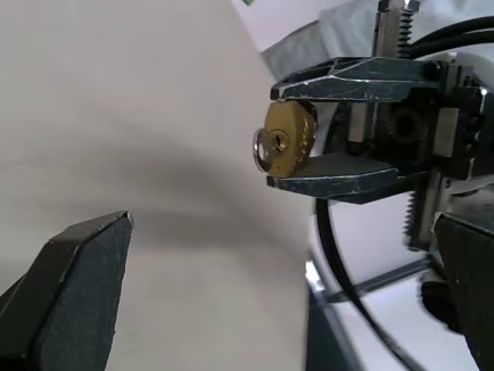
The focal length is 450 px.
Any idea how wide the padlock is? (in cm)

About 1.7 centimetres across.

Compute the real length of the padlock. (in cm)

2.5 centimetres.

